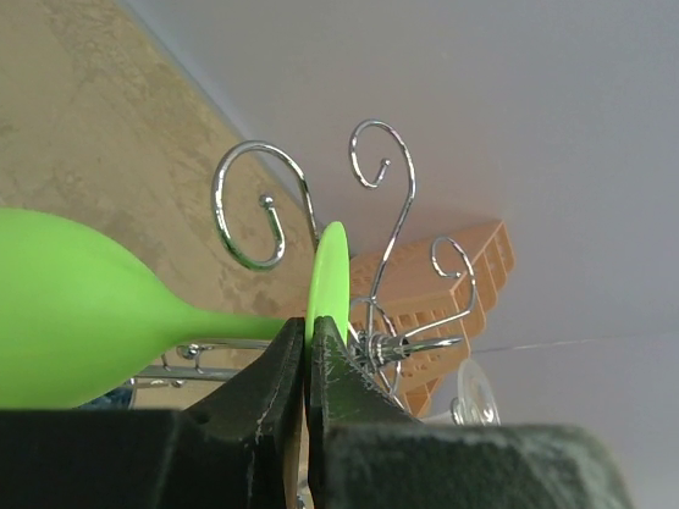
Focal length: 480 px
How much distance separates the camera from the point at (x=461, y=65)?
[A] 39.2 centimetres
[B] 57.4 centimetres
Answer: [B] 57.4 centimetres
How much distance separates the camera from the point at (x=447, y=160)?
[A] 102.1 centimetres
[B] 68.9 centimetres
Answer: [B] 68.9 centimetres
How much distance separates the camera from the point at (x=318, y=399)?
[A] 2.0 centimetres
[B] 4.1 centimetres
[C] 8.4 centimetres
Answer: [C] 8.4 centimetres
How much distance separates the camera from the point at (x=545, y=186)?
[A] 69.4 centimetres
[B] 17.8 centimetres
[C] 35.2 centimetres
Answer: [A] 69.4 centimetres
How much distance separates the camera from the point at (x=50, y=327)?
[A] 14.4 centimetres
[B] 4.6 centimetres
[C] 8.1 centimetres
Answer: [A] 14.4 centimetres
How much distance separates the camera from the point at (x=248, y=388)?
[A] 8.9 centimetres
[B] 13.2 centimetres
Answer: [A] 8.9 centimetres
